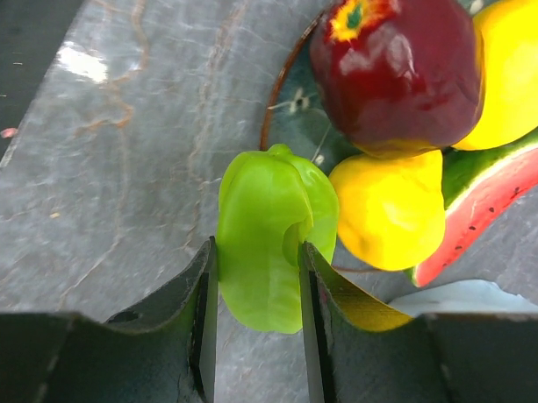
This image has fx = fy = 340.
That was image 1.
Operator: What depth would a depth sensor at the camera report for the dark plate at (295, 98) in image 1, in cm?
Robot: Around 19.0 cm.
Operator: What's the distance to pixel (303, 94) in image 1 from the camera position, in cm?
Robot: Around 19.2 cm.
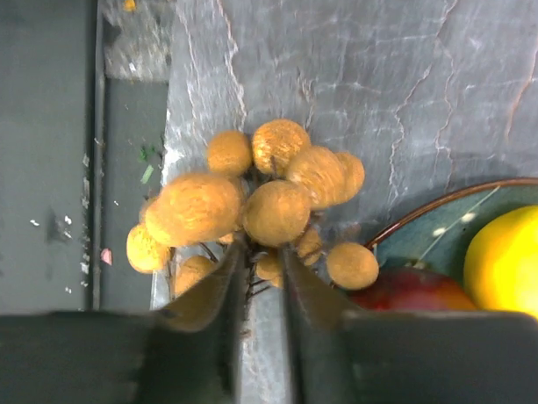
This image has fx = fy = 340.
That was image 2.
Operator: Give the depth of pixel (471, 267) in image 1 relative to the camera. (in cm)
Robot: Around 35.8 cm.
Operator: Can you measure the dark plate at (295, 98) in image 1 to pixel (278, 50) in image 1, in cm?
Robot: Around 3.0 cm.
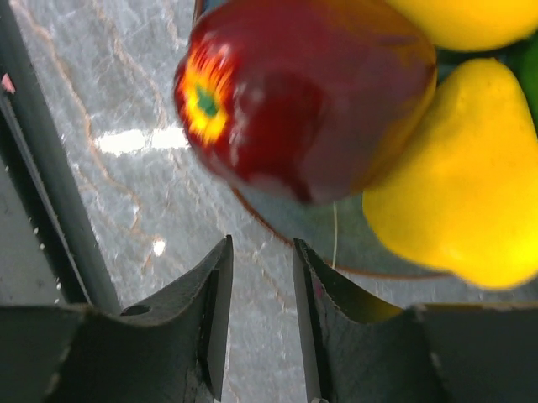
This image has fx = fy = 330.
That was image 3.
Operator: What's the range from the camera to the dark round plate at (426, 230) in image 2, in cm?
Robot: Around 18.3 cm.
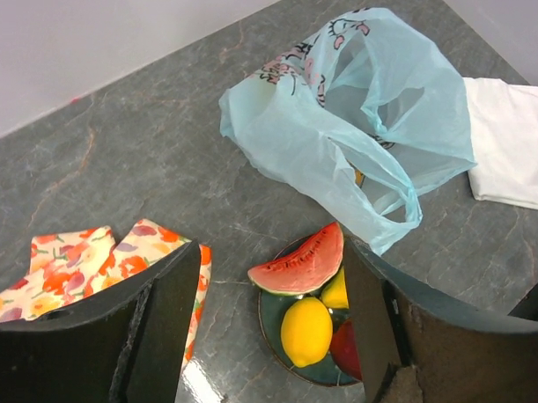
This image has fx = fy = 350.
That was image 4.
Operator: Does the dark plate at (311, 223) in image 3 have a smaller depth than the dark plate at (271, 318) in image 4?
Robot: Yes.
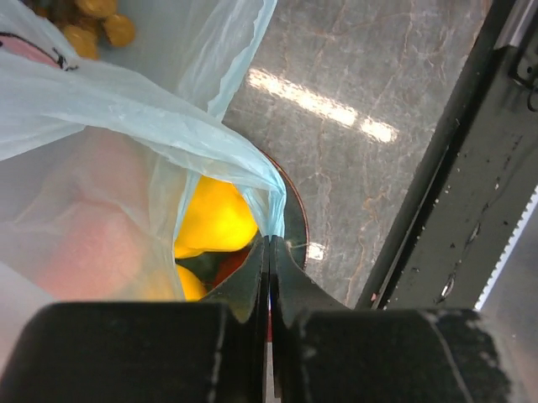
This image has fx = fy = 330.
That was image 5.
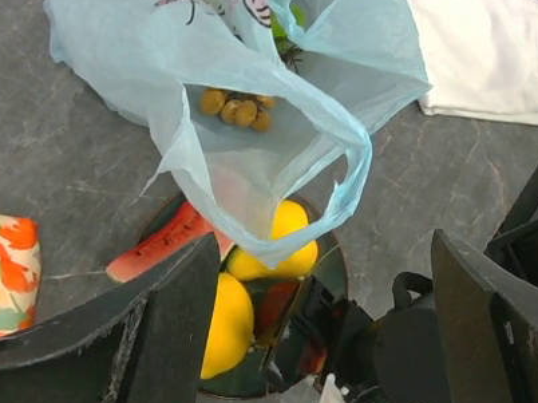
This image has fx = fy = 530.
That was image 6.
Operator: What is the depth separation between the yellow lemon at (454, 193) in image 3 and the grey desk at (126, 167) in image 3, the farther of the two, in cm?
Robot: Around 7.5 cm.
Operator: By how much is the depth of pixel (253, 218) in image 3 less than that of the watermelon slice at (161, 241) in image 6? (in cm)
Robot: 28.1 cm.
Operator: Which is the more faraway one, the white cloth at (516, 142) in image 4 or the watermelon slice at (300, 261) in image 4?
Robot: The white cloth.
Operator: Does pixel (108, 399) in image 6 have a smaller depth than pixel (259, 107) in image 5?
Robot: Yes.
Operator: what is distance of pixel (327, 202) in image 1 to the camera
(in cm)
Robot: Around 15.1 cm.
